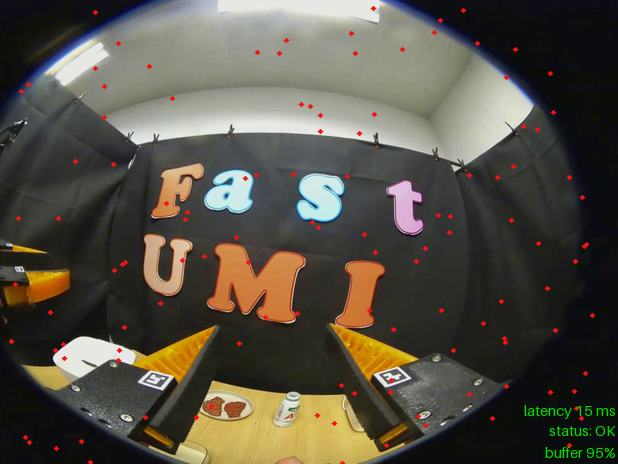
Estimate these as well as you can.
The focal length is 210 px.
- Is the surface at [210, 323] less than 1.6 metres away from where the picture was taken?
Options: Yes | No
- Yes
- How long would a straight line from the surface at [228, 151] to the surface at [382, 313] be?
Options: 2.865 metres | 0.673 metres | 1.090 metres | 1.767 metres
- 1.090 metres
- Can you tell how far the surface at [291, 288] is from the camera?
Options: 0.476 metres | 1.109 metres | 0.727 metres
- 0.727 metres
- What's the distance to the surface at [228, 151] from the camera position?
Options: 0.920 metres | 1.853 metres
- 0.920 metres
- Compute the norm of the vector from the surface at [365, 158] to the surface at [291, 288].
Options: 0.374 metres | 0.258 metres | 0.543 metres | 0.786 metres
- 0.786 metres
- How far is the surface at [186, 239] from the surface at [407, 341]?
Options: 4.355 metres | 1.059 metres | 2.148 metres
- 1.059 metres
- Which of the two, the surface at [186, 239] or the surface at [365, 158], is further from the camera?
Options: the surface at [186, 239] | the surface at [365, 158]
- the surface at [365, 158]
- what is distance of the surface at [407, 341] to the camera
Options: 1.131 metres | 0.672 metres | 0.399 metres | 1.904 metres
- 0.672 metres
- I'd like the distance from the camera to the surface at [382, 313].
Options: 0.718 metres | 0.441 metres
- 0.718 metres
